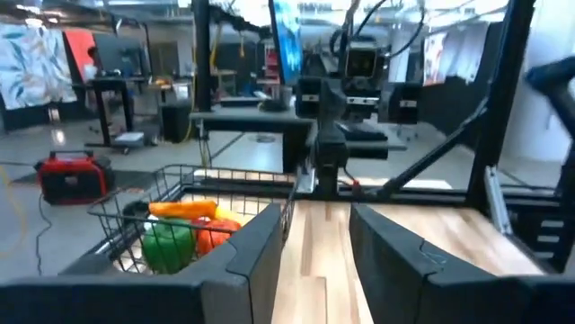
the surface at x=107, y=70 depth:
339 centimeters.
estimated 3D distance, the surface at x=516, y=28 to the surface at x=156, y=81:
389 centimeters.
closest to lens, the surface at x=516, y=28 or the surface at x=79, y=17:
The surface at x=516, y=28.
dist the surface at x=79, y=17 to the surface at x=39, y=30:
71 centimeters.
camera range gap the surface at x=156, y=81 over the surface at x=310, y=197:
300 centimeters.
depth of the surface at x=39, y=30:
344 centimeters.
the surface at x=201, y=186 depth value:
73 centimeters.
